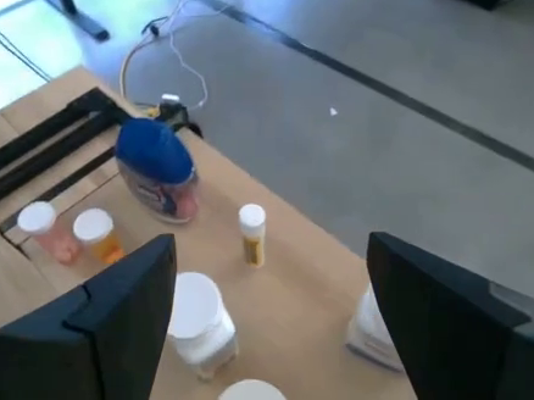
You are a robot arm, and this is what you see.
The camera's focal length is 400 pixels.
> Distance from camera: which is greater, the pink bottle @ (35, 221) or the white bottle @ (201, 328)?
The farther one is the pink bottle.
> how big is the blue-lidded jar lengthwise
3.8in or so.
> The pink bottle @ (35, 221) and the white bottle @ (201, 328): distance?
Somewhere around 6.3in.
